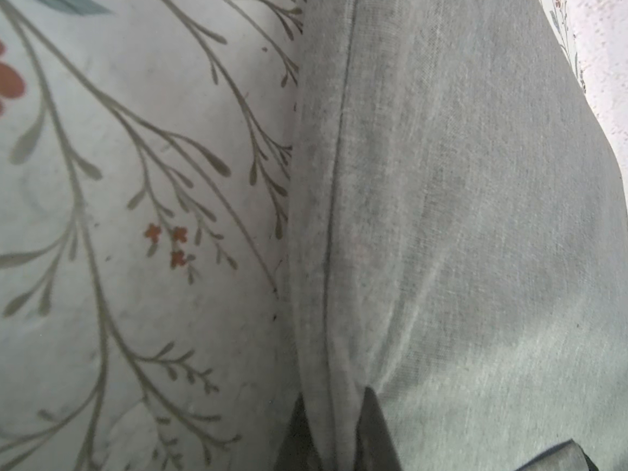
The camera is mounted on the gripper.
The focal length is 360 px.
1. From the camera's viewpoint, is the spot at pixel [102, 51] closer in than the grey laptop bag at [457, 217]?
yes
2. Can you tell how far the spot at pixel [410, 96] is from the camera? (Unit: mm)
111 millimeters
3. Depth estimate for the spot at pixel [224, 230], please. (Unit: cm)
10.5 centimeters
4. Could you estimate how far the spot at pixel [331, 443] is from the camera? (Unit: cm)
7.7 centimeters
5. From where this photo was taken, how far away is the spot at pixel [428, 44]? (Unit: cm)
11.6 centimeters
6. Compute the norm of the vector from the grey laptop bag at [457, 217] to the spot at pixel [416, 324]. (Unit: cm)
3.9 centimeters
